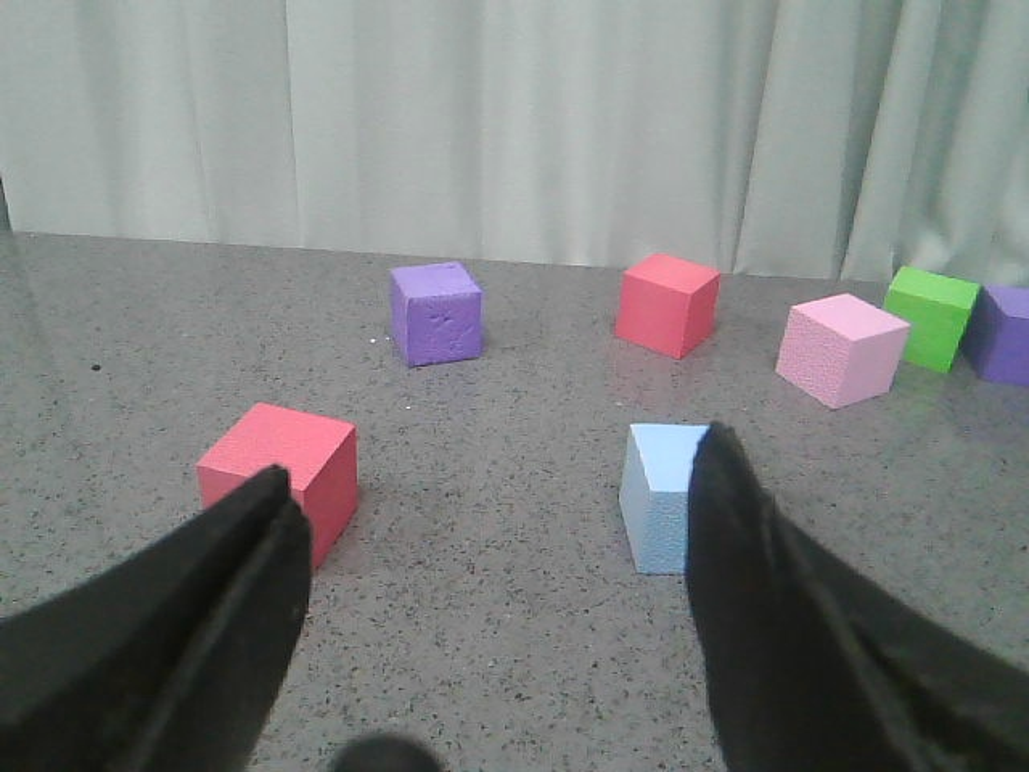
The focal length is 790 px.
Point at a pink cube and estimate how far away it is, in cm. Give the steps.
Position in the image: (315, 446)
Opposite edges: (223, 436), (356, 507)
Size in pixels = √((356 - 223)² + (507 - 436)²) = 151 px
Physical size ≈ 8.6 cm
Depth = focal length · physical size / size in pixels = 790 · 8.6 / 151 = 45.0 cm
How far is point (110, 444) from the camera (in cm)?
51.2
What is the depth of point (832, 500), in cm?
50.0
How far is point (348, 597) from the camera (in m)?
0.411
